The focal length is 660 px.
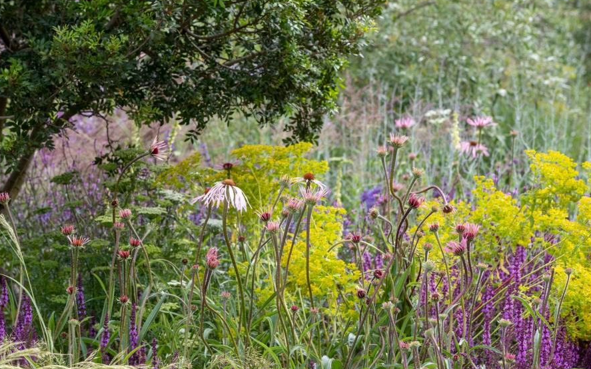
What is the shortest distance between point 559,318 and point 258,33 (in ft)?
6.57

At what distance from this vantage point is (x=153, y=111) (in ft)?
11.0

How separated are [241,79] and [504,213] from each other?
4.92 feet

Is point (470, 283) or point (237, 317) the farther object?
point (237, 317)

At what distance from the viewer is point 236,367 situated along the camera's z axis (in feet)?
7.11

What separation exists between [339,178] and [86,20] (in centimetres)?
222

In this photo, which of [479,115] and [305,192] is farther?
[479,115]

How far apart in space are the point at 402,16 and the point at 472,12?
2.90 feet

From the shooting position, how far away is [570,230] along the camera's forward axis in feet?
9.97

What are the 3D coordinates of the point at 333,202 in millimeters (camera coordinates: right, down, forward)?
(303, 141, 5289)

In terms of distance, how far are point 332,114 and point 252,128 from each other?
11.3 feet

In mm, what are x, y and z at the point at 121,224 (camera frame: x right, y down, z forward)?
(-620, 144, 2355)

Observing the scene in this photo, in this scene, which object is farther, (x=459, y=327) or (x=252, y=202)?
(x=252, y=202)

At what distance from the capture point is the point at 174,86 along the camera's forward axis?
3510 millimetres

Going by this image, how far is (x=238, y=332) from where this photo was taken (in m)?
2.56

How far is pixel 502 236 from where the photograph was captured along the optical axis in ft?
10.6

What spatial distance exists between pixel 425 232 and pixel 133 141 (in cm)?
294

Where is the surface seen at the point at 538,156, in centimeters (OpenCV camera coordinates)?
(126, -15, 343)

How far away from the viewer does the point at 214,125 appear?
7136 mm

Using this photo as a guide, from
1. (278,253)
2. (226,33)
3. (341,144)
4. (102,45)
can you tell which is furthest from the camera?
(341,144)

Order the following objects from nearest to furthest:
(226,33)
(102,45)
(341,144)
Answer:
(102,45), (226,33), (341,144)

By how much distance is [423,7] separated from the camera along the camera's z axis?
8594 mm

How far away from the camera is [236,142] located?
274 inches
